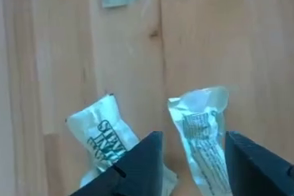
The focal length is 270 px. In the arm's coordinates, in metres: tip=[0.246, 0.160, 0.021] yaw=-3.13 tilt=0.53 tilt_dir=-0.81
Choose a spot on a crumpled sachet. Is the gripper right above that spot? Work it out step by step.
Crumpled sachet: at (200, 151)
Where the gripper would land: (212, 139)
Offset right in the picture ≈ -0.006 m
Offset up in the picture ≈ -0.006 m
Picture right, in the arm's axes = (cos(yaw), sin(yaw)) = (cos(-3.13), sin(-3.13)) = (-1.000, -0.012)
Picture up, in the arm's axes = (-sin(yaw), cos(yaw)) = (0.012, -1.000)
Move = offset right × picture right + offset up × picture up = -0.006 × (-1.000, -0.012) + (-0.006) × (0.012, -1.000) = (0.006, 0.006) m
Goal = tip + move = (0.246, 0.160) + (0.006, 0.006) = (0.252, 0.166) m
Length of the move = √(0.006² + 0.006²) = 0.008 m
Lined up (within 0.02 m)? 0.008 < 0.02, so yes
